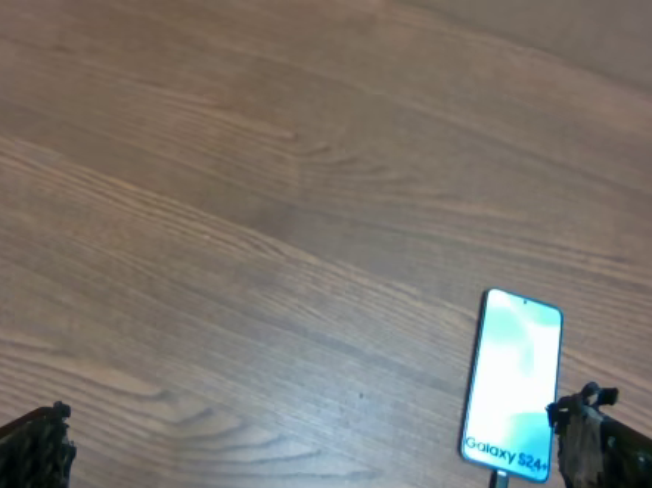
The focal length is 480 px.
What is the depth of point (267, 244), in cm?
44.5
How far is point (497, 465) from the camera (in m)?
0.391
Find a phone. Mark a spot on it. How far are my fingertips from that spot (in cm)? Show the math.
Where the fingertips would meet: at (294, 436), depth: about 9.5 cm
Phone: at (506, 429), depth: about 40.2 cm
Ahead = object depth - fingertip depth = 40.2 - 9.5 = 30.7 cm
Right of the fingertips: about 17.6 cm
Down from the fingertips: about 10.4 cm
Straight-line distance = sqrt(ahead^2 + right^2 + down^2) = sqrt(30.7^2 + 17.6^2 + 10.4^2) = 36.9 cm
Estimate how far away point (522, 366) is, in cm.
42.5
